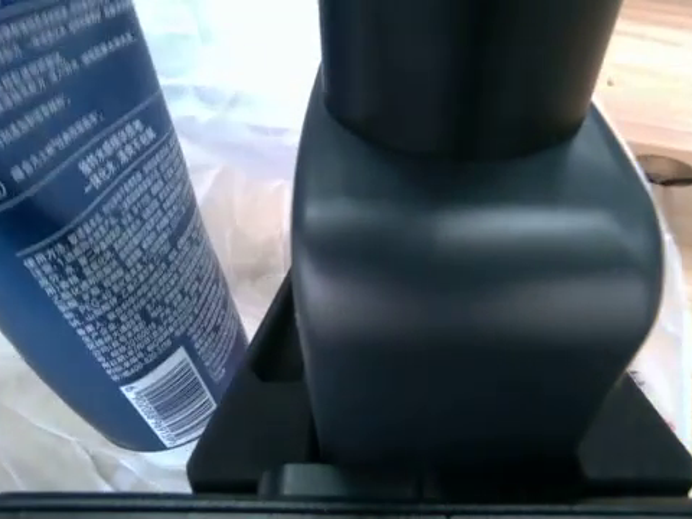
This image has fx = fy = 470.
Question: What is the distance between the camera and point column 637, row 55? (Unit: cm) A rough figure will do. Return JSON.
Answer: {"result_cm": 31}

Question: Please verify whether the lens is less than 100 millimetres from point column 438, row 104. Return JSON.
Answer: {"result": true}

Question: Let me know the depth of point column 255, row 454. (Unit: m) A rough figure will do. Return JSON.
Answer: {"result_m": 0.07}

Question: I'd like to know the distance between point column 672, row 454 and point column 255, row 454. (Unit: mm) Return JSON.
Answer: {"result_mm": 61}

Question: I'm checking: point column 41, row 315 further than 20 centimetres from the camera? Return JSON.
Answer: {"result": false}

